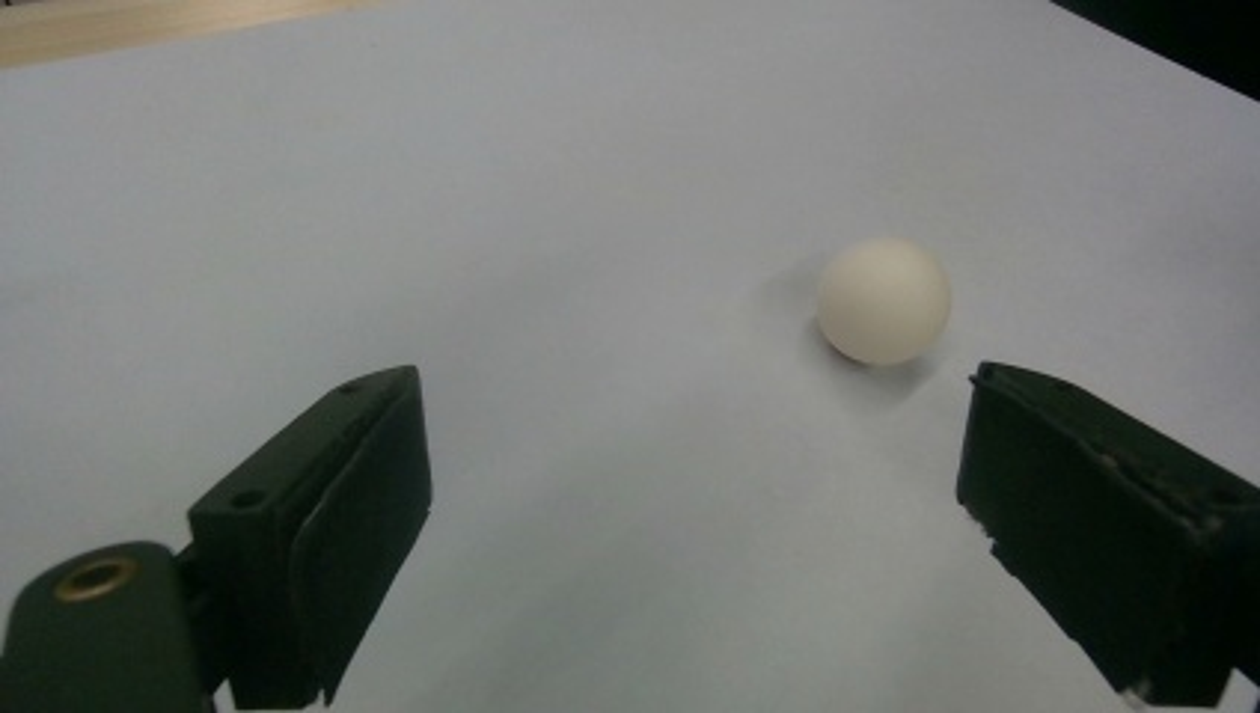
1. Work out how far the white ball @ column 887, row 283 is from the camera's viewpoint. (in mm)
188 millimetres
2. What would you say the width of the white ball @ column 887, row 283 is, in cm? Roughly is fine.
4 centimetres
